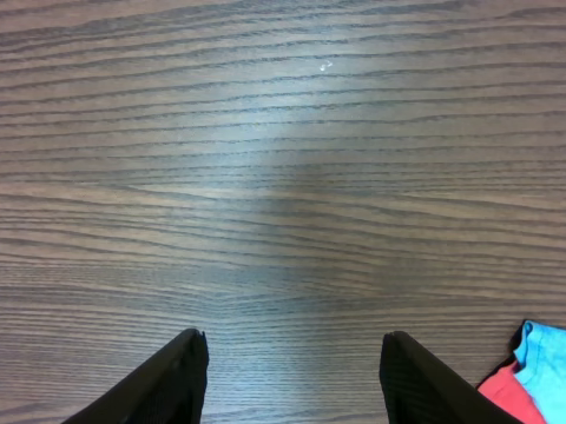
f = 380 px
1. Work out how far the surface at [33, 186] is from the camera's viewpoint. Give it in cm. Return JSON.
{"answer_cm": 25.5}
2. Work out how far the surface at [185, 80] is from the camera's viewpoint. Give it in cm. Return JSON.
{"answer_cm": 24.0}
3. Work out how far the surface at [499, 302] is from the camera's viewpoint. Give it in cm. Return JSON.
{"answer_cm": 26.2}
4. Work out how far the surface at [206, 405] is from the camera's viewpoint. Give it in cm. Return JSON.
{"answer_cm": 28.2}
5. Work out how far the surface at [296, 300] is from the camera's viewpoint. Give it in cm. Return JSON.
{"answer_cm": 26.5}
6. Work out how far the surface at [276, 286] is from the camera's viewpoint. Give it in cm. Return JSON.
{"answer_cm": 26.3}
